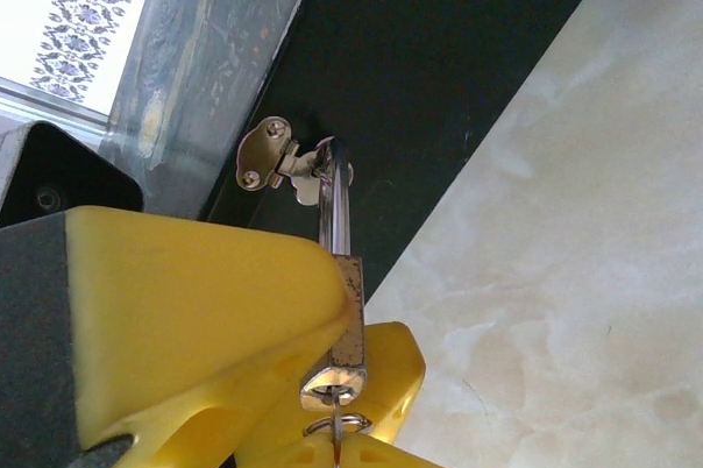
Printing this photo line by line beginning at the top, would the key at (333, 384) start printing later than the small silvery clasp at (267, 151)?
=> yes
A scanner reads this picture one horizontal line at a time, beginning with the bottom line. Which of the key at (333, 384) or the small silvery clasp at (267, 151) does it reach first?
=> the key
